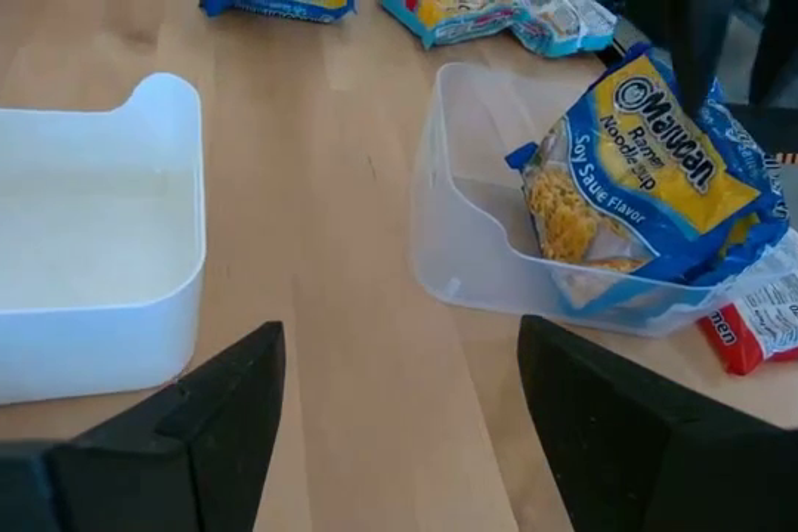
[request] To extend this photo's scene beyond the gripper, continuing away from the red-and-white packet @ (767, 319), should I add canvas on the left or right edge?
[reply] Left
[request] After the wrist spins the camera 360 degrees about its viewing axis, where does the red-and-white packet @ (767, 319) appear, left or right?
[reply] Right
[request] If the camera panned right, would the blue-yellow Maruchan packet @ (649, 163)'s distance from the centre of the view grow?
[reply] No
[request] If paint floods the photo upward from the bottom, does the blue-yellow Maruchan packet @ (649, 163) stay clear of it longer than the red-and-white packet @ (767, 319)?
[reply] Yes
